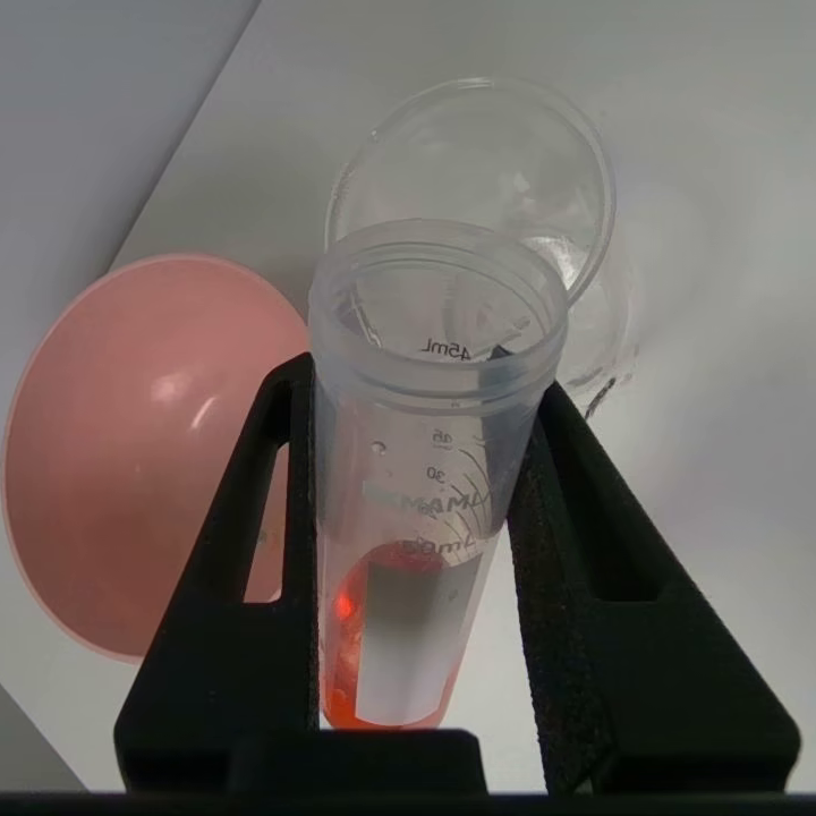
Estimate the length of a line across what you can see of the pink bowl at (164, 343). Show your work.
Physical size ≈ 14.8 cm
Edge pixels: (38, 599), (219, 259)
Size in the image = √((219 - 38)² + (599 - 259)²) = 385 px
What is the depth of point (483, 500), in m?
0.107
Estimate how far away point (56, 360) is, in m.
0.302
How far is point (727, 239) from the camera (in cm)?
27.0
